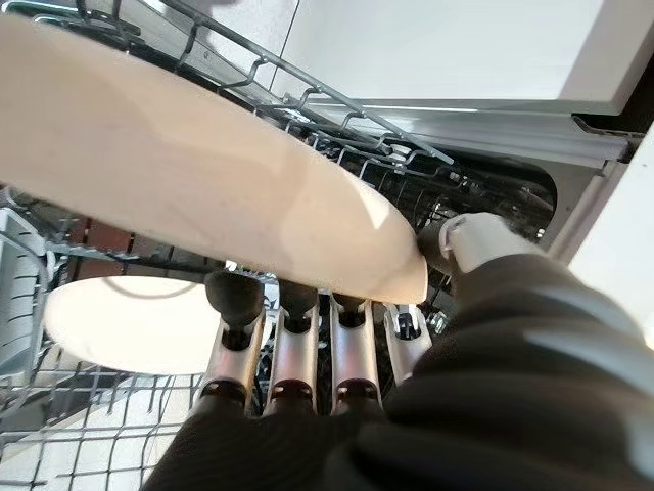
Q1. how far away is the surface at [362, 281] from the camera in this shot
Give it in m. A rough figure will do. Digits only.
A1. 0.09

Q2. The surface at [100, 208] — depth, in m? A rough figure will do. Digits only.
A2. 0.06

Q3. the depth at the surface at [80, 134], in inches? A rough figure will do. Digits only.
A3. 2

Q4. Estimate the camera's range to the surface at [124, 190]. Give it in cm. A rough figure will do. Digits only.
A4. 6

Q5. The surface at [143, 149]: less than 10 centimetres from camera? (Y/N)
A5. Y

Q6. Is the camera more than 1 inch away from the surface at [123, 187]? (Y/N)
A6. Y

